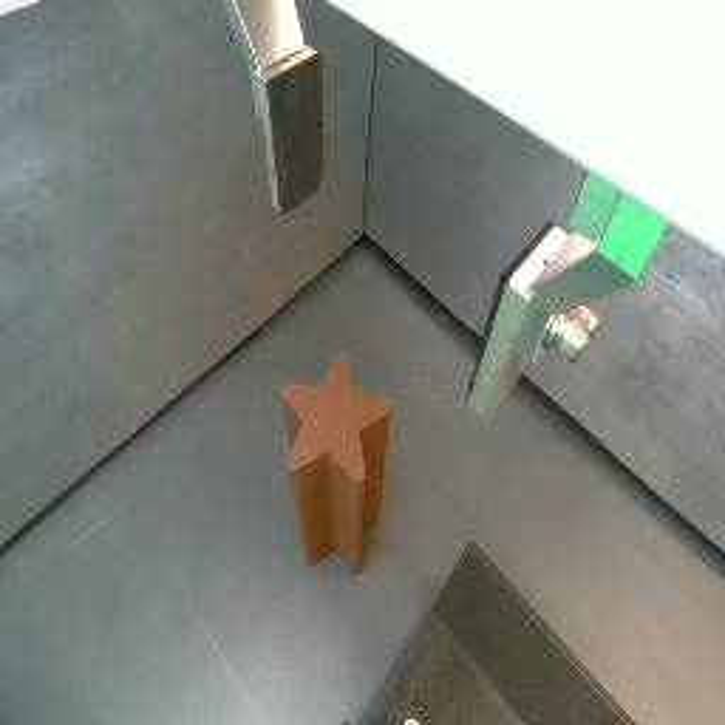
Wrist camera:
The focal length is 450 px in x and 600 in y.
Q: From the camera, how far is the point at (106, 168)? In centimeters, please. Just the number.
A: 29.9
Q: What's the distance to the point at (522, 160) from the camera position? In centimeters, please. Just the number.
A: 30.0
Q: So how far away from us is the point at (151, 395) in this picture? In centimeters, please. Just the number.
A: 32.0
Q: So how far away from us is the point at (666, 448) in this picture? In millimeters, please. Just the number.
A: 288
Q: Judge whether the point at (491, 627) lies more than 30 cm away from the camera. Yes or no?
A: no
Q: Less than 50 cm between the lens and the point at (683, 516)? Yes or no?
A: yes
